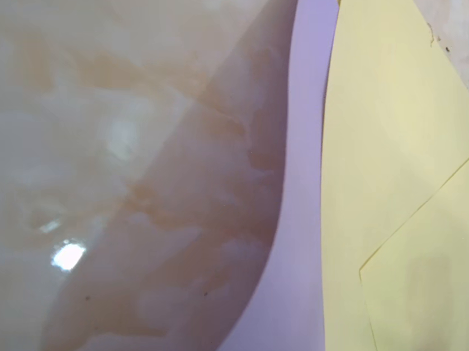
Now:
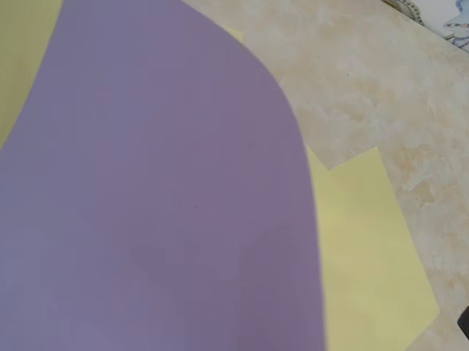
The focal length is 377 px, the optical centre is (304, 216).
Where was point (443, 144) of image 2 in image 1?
out of view
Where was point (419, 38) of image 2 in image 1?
out of view
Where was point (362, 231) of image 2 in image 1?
out of view
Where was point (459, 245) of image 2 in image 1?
out of view
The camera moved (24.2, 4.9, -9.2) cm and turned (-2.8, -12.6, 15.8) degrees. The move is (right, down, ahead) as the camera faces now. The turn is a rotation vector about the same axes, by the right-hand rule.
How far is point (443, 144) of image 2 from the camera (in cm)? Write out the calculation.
Match in image 1: out of view, so can't triangulate
Estimated depth ≈ 48.7 cm
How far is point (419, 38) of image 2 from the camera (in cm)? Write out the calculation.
Match in image 1: out of view, so can't triangulate
Estimated depth ≈ 48.6 cm
